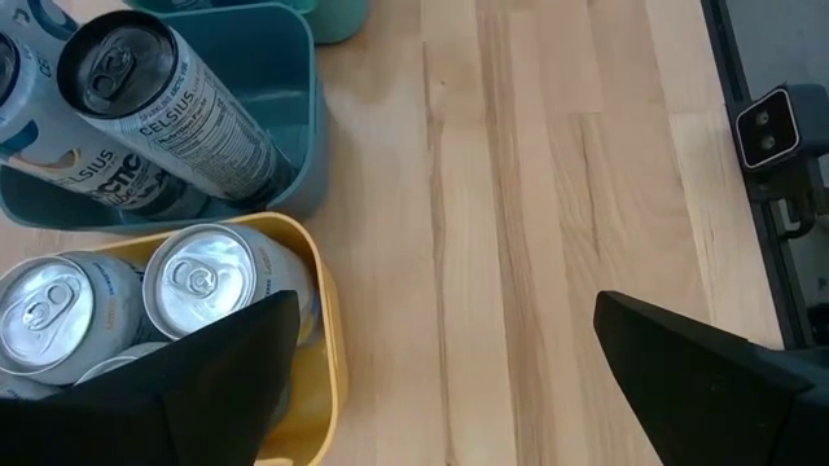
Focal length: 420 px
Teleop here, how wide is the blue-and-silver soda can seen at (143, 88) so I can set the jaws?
Approximately 0.052 meters.
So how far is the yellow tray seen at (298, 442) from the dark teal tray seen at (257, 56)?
Approximately 0.280 meters.
